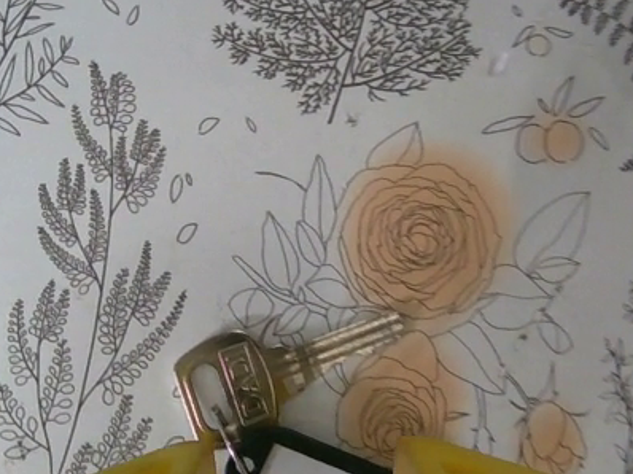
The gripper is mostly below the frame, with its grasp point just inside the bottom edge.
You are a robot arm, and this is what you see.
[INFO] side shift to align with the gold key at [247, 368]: left by 1.2 cm
